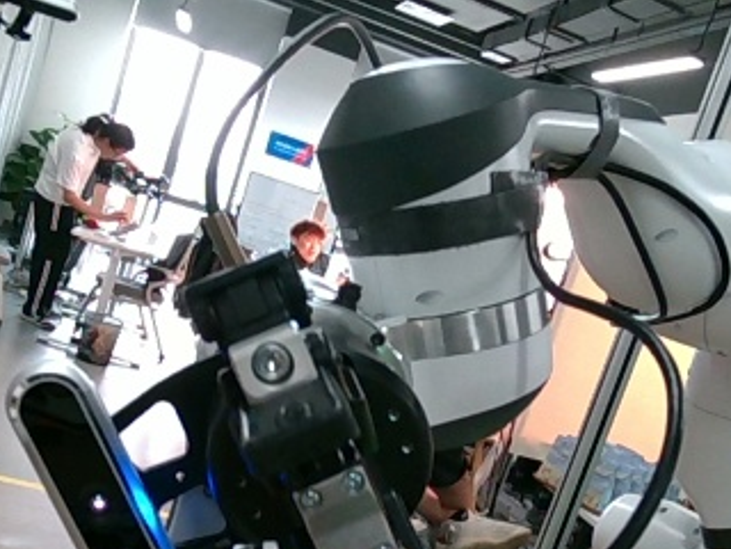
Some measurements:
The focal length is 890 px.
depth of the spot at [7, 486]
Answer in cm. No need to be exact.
141 centimeters
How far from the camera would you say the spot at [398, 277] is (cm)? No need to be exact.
39 centimeters
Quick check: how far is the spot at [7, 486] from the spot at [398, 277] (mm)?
1233 millimeters
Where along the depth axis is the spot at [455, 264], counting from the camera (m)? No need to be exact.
0.38 meters
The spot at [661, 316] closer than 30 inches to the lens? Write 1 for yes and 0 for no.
1
